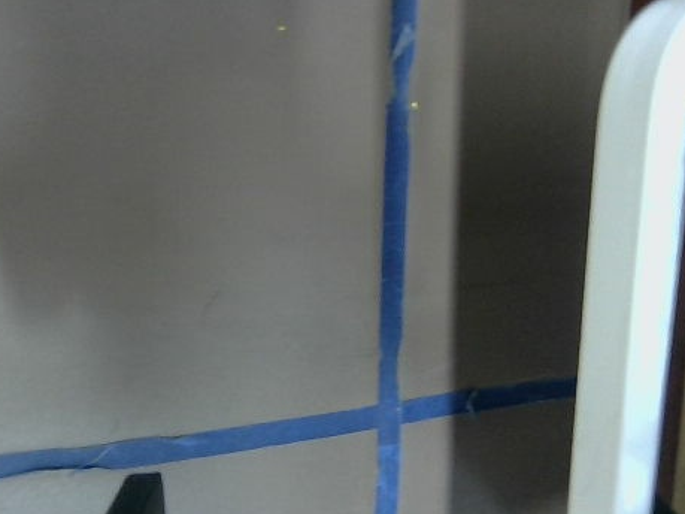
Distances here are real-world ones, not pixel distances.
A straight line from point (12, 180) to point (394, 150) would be 134 mm long.
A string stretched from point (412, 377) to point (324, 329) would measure 47 mm.
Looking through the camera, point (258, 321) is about 265 mm away.
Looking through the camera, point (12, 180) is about 221 mm away.
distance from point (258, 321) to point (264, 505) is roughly 81 mm
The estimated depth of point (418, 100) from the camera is 262 mm.
